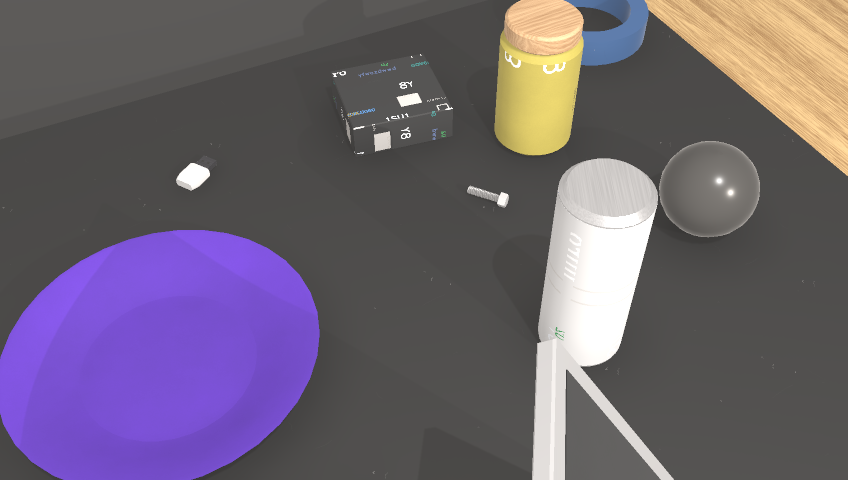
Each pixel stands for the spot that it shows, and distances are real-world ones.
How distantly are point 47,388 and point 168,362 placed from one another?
71 mm

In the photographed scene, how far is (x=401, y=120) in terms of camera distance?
2.202 feet

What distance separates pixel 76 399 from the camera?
0.531m

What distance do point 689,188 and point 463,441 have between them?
227 mm

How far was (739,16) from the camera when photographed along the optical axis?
246.4 centimetres

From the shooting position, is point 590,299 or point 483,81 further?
point 483,81

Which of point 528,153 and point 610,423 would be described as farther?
point 528,153

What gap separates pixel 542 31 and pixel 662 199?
0.470ft

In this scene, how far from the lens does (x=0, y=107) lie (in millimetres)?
782

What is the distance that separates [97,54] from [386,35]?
26.1 cm

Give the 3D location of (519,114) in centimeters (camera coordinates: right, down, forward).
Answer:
(7.1, -9.3, 65.0)

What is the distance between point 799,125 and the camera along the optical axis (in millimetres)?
2144

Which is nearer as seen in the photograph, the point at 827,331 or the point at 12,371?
the point at 12,371

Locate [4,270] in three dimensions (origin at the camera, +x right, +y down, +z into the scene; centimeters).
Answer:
(-29.2, 2.1, 60.9)

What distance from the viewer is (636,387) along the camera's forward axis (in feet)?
1.769

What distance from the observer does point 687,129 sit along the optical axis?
0.703 m

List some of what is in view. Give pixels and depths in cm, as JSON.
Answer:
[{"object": "can", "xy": [595, 256], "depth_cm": 47.0}, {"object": "plug", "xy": [196, 173], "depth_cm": 66.2}]

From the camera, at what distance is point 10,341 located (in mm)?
537
